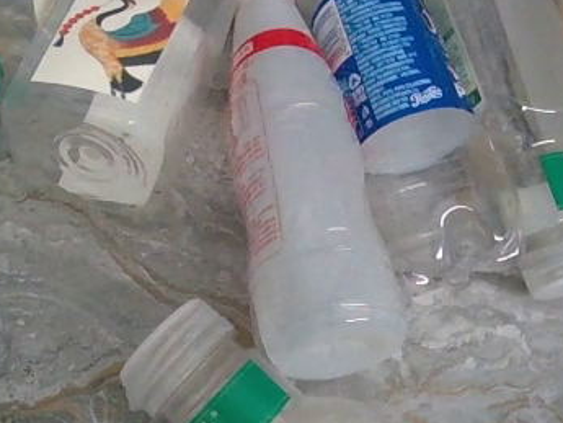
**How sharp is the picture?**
The image is somewhat soft and low in resolution, so small printed text is hard to read.

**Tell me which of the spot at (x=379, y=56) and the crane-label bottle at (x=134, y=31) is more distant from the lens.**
spot at (x=379, y=56)

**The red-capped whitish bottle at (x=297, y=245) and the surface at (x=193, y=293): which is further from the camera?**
surface at (x=193, y=293)

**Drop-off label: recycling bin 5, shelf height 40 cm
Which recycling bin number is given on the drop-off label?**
Bin 5

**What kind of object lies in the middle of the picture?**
A whitish plastic bottle

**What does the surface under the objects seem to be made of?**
It looks like grey veined marble or a marble-patterned material.

